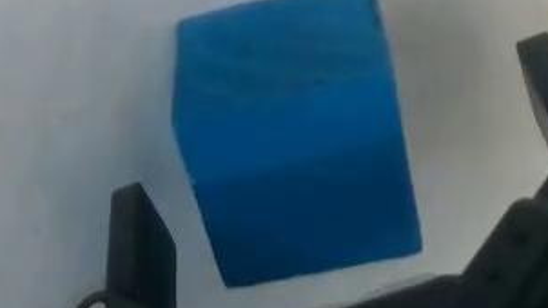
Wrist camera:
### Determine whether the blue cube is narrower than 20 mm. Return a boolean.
false

